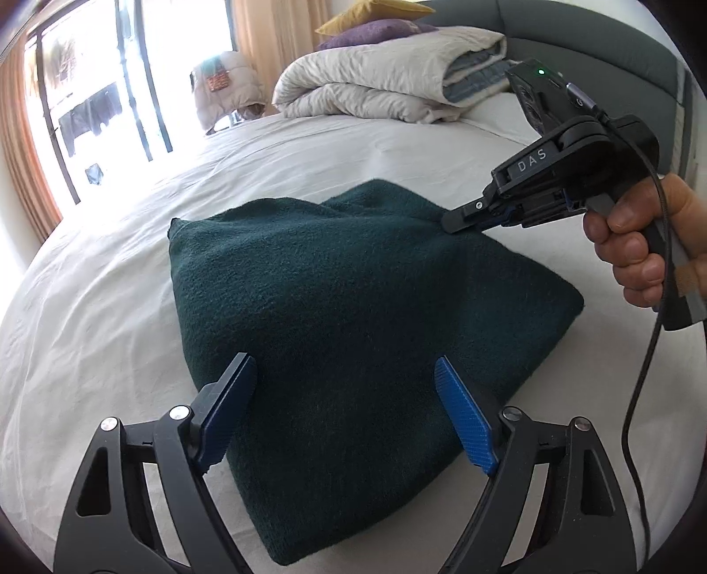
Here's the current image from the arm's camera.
Q1. Which of pixel <251, 109> and the rolled white duvet at <389, 84> is at the front, depth-wise?
A1. The rolled white duvet at <389, 84>.

Q2. Range to pixel <485, 433> (m)? Roughly is fine.
A2. ~0.07 meters.

Q3. Find the real distance, not the image one, between the rolled white duvet at <389, 84> and pixel <426, 449>. Give it in m. Roughly is fine.
A3. ~0.87 meters.

Q4. Pixel <251, 109> and pixel <392, 474>: distance (m)? Roughly is fine.
A4. ~2.20 meters.

Q5. Compute the depth of pixel <248, 364> in camera coordinates. Give it in m. Roughly is fine.
A5. ~0.11 meters.

Q6. Does pixel <204, 90> lie farther from the camera than pixel <426, 449>? (yes/no)
A6. Yes.

